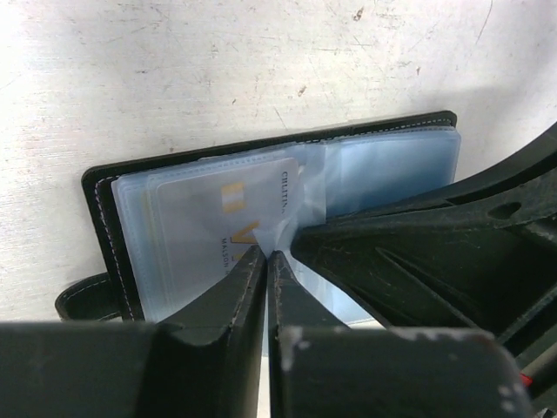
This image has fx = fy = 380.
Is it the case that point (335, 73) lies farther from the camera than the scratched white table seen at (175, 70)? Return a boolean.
true
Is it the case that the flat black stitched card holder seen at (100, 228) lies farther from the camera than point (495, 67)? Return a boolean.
false
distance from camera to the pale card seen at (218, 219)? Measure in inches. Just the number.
5.7
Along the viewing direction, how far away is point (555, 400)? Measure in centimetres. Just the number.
11.5
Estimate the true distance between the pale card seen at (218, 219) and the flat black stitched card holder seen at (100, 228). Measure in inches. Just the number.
1.7
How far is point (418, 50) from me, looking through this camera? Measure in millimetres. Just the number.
154
